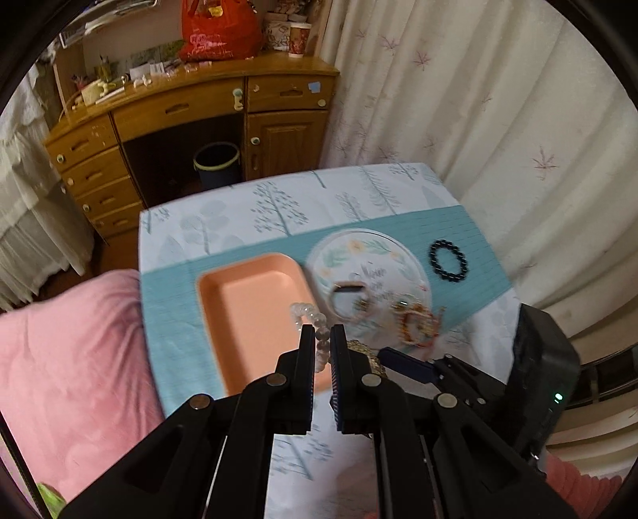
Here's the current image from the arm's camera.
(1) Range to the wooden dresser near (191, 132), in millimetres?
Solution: 986 mm
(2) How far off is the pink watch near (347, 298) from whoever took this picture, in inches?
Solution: 13.6 in
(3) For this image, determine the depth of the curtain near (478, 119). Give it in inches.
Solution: 15.6 in
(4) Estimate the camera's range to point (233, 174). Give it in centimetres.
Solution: 107.7 cm
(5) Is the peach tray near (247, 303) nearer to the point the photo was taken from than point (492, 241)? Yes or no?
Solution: yes
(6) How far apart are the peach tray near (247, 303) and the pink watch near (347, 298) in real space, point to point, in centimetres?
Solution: 13.7 cm
